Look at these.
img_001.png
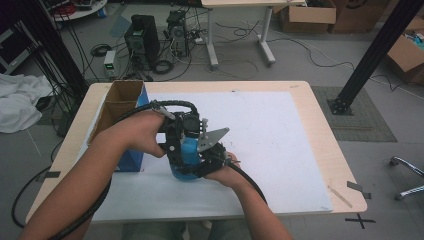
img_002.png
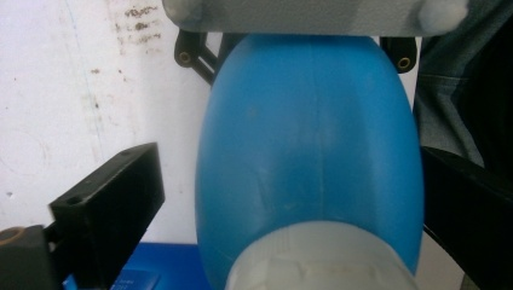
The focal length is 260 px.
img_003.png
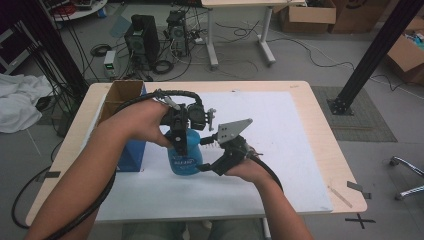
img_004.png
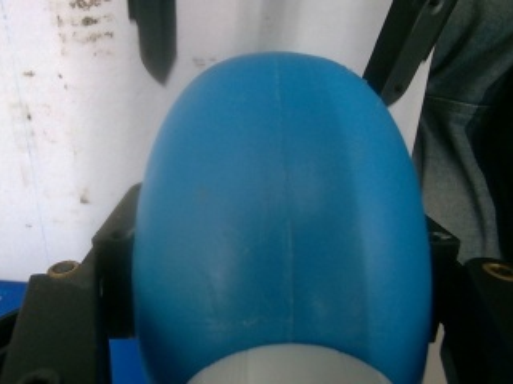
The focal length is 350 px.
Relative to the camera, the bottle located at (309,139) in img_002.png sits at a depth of 6.1 centimeters.
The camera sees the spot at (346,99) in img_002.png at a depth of 6.5 centimeters.
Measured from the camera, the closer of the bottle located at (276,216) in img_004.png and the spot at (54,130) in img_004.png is the bottle located at (276,216) in img_004.png.
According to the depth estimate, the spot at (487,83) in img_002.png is 29.9 centimeters from the camera.
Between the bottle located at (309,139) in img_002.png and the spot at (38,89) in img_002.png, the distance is 29.3 centimeters.
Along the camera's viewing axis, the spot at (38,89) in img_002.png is 24.7 centimeters out.
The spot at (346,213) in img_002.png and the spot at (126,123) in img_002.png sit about 24.9 centimeters from each other.
